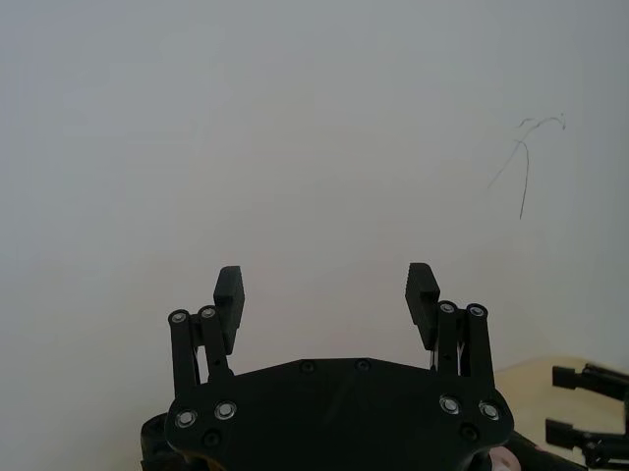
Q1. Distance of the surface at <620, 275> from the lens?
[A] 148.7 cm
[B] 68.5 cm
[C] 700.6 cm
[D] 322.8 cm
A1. B

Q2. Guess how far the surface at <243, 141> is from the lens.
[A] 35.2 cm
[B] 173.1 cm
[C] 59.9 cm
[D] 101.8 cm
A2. A

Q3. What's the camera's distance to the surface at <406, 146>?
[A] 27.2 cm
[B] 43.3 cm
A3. B

